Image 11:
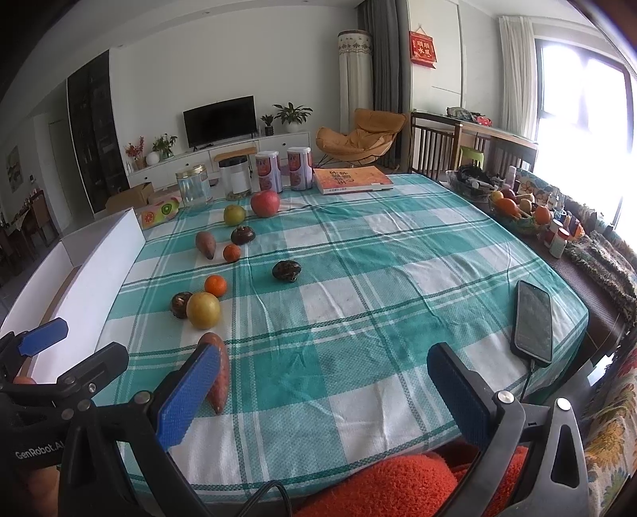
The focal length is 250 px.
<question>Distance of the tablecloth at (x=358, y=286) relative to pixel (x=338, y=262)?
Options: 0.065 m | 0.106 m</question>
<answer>0.065 m</answer>
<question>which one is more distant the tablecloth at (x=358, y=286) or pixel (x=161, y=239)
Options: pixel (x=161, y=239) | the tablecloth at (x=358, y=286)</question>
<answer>pixel (x=161, y=239)</answer>
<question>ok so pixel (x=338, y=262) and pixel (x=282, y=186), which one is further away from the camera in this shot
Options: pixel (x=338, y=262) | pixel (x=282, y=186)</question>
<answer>pixel (x=282, y=186)</answer>
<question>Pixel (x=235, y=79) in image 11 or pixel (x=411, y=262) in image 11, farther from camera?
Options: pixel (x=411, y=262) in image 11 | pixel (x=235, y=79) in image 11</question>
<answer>pixel (x=235, y=79) in image 11</answer>
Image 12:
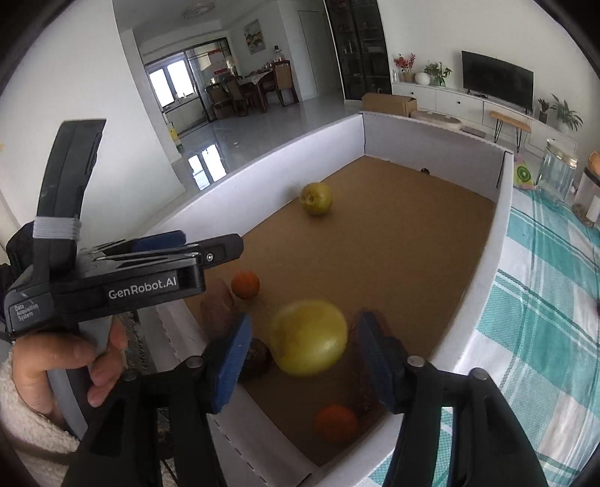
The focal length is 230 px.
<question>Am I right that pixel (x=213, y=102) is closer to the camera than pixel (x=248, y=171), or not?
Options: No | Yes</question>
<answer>No</answer>
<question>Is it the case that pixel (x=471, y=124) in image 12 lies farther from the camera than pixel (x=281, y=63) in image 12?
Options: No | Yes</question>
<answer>No</answer>
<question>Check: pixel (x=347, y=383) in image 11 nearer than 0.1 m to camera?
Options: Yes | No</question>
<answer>No</answer>
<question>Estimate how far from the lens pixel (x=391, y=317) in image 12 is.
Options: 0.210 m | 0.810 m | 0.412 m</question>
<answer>0.210 m</answer>
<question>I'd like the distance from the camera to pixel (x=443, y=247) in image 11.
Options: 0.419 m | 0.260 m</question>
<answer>0.419 m</answer>
